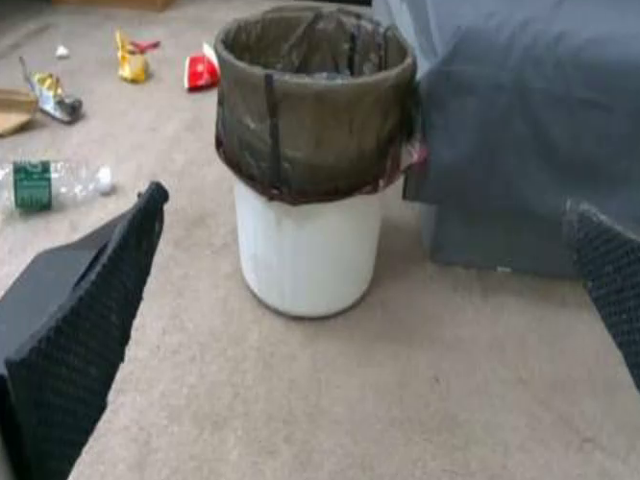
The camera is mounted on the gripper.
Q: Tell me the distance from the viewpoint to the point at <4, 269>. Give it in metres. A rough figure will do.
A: Approximately 0.66 m.
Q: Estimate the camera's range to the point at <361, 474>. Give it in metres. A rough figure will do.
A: Approximately 0.48 m.
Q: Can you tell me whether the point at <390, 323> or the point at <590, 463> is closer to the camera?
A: The point at <590, 463>.
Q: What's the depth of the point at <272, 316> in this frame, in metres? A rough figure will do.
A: Approximately 0.63 m.
